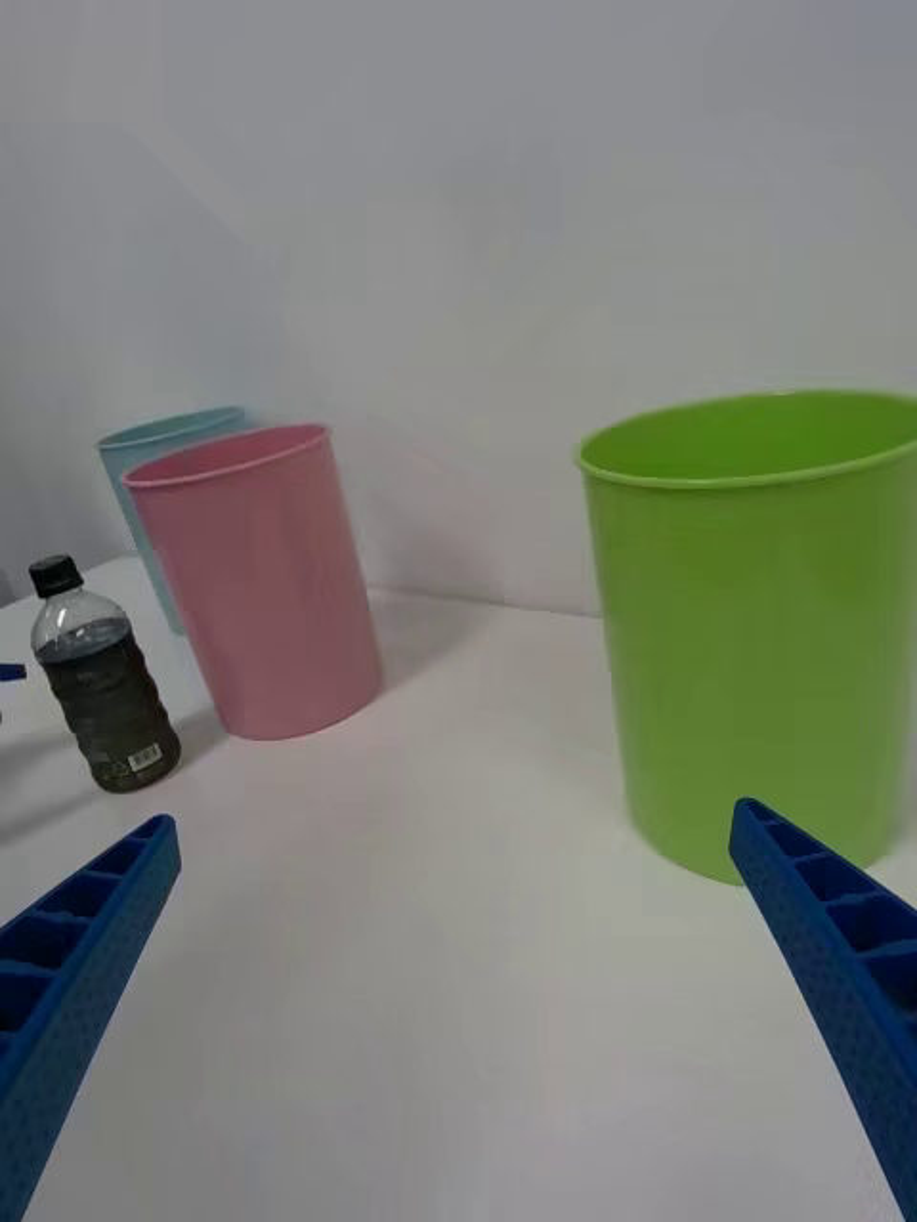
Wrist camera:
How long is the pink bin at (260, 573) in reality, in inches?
10.2
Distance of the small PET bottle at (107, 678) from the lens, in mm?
512
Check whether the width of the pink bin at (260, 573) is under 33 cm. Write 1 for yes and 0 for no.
1
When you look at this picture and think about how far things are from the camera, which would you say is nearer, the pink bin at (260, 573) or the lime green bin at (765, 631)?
lime green bin
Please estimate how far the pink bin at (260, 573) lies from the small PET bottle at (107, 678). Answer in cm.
12.6
